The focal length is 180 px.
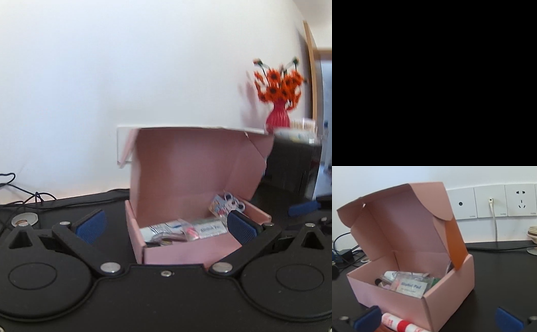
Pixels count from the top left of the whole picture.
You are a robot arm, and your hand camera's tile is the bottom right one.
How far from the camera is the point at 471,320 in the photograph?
0.20 m

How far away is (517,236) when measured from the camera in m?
0.46

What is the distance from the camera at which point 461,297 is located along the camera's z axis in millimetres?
233

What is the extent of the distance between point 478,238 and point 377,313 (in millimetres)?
427

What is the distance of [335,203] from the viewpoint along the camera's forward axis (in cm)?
65.3

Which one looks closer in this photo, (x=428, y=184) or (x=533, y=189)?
(x=428, y=184)

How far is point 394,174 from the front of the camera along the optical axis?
1.731 feet

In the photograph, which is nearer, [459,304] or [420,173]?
[459,304]

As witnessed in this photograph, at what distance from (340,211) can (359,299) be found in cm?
14.7

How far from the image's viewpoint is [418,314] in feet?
0.60

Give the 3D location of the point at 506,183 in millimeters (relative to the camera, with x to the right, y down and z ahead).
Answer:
(193, -182, 425)

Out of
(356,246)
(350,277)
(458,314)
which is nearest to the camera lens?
(458,314)

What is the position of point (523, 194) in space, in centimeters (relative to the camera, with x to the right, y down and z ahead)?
(23.7, -15.2, 41.2)

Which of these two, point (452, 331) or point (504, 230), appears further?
point (504, 230)

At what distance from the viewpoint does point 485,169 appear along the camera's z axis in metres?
0.43

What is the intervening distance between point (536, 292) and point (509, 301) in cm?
4.7

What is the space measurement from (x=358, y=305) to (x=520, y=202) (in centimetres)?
45.4

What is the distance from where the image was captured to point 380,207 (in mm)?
278

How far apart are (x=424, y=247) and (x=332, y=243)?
0.61 m

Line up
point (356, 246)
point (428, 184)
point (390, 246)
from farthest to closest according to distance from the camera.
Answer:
point (356, 246)
point (390, 246)
point (428, 184)

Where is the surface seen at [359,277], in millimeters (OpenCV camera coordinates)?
(-130, 47, 281)

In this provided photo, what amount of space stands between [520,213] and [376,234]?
36.6 centimetres

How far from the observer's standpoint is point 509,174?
0.41m
